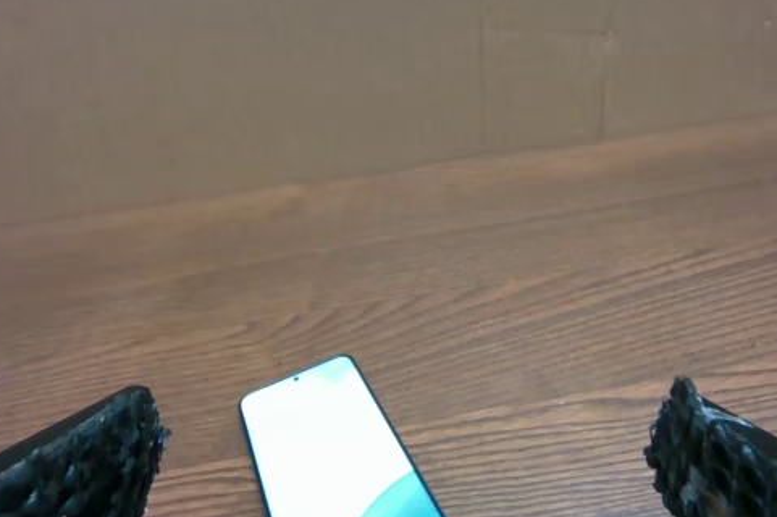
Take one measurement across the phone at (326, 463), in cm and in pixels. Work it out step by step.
Actual size ≈ 7.5 cm
Edge pixels: (262, 491), (397, 433)
Apparent size = sqrt((397 - 262)^2 + (491 - 433)^2) = 147 px
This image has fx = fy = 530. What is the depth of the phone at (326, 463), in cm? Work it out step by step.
Depth = focal length * actual size / apparent size = 530 * 7.5 / 147 = 27.0 cm
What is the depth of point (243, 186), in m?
0.62
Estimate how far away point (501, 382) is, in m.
0.33
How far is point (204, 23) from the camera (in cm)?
53.9
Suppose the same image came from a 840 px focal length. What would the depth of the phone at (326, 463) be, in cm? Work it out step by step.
Depth = focal length * actual size / apparent size = 840 * 7.5 / 147 = 42.9 cm
